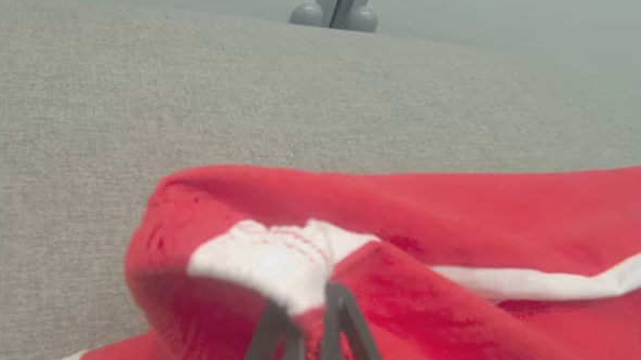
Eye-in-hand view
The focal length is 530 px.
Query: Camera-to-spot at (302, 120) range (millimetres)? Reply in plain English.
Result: The spot at (302, 120) sits about 275 millimetres away.
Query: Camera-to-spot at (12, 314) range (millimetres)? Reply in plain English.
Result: The spot at (12, 314) sits about 160 millimetres away.
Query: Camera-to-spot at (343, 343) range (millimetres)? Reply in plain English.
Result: The spot at (343, 343) sits about 84 millimetres away.
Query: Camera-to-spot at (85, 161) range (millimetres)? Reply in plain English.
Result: The spot at (85, 161) sits about 215 millimetres away.
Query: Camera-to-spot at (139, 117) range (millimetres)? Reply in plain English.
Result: The spot at (139, 117) sits about 245 millimetres away.
